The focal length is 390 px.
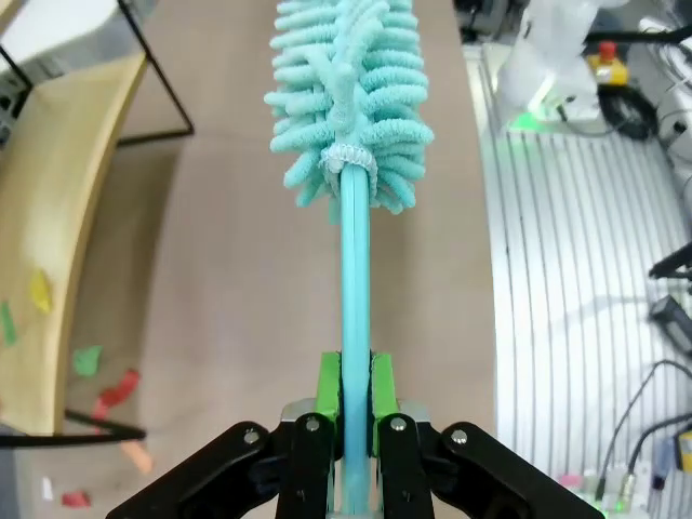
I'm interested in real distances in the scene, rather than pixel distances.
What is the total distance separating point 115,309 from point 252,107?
33.2cm

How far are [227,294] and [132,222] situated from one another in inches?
7.16

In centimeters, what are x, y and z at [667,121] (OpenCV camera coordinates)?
(68.8, -31.6, 61.3)

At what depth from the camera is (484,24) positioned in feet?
5.335

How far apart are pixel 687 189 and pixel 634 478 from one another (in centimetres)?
58.5

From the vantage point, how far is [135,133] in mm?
516

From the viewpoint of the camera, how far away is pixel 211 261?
0.445 meters

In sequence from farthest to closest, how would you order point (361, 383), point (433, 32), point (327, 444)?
point (433, 32) > point (361, 383) > point (327, 444)

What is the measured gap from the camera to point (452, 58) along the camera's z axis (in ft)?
1.743

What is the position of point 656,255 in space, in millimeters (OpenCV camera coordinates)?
(560, -20, 568)

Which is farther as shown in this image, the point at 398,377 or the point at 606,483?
the point at 606,483

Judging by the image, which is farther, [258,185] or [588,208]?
[588,208]

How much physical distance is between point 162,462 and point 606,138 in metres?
0.913

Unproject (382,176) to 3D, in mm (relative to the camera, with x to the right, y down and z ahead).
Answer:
(12, -36, 154)

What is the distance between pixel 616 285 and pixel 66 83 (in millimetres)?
863

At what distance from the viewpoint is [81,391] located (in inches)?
15.64

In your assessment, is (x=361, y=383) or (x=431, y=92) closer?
(x=361, y=383)

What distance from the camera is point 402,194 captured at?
0.158 meters

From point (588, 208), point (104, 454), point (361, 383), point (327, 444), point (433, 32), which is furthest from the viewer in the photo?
point (588, 208)

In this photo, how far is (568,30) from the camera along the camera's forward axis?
47.6 cm

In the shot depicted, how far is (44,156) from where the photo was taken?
0.319 m

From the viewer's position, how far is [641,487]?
0.434 m

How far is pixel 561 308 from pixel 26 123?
79.8 centimetres
